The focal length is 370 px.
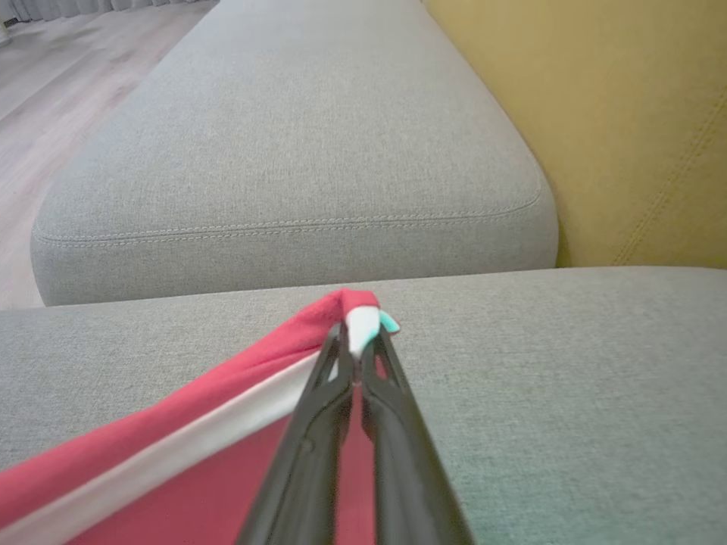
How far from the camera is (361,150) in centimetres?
39.2

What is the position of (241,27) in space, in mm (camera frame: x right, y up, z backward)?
(-223, 445, -700)

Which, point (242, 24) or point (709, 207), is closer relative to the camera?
point (709, 207)

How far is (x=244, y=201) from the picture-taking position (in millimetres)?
357

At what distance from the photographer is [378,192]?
1.196 feet

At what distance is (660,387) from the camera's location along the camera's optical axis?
181 mm

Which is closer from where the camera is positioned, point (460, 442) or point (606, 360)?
point (460, 442)

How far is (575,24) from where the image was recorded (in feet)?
1.29

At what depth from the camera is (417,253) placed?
0.36 m

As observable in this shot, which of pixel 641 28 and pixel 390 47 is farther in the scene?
pixel 390 47

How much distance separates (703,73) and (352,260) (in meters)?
0.29

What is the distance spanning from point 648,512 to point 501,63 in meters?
0.59

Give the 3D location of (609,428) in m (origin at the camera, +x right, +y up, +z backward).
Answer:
(0.111, -0.070, -0.163)

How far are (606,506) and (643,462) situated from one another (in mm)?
29

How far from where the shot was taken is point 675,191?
31.4 centimetres

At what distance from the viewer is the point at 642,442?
0.521ft

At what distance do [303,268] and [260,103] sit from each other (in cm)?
22.5
